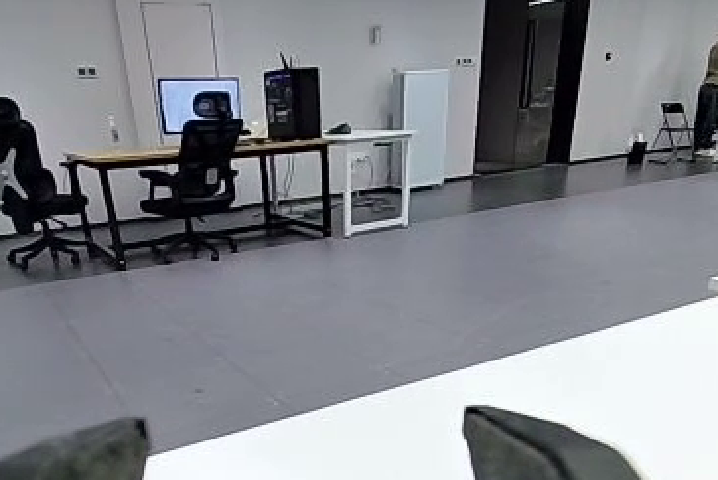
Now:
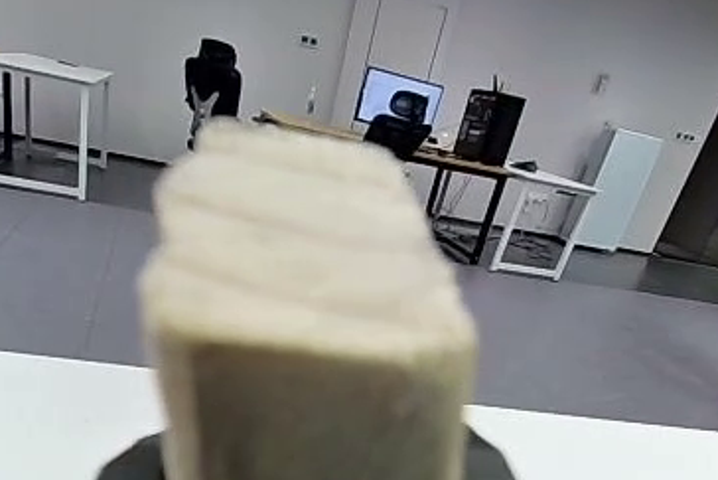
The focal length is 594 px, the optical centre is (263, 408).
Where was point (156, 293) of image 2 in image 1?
moved
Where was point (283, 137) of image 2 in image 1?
moved
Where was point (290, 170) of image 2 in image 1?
moved
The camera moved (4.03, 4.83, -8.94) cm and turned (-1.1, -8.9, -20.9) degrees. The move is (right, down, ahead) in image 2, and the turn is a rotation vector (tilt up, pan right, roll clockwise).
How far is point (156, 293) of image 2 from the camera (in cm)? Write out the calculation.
Same point in image 1: it moved, so can't triangulate
Depth ≈ 5.2 cm
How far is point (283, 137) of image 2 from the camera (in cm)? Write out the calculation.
Same point in image 1: it moved, so can't triangulate
Depth ≈ 8.1 cm
